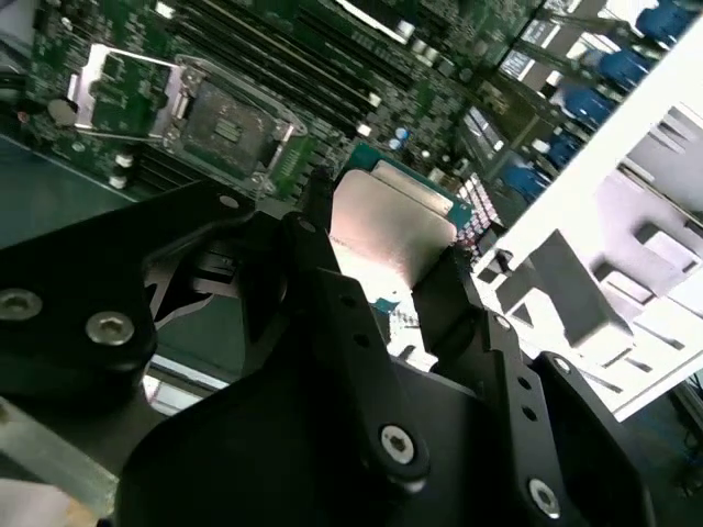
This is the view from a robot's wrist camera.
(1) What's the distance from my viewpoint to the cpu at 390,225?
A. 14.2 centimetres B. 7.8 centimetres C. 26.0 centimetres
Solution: A.
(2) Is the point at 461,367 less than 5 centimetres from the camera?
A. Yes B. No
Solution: B.
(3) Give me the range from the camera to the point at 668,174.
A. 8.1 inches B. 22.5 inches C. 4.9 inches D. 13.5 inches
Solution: D.
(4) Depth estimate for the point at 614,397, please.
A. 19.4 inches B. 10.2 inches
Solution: A.
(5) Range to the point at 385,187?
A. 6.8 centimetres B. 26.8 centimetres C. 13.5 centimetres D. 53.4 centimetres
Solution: C.
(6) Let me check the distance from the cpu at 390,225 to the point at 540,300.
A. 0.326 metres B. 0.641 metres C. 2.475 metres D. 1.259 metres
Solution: A.
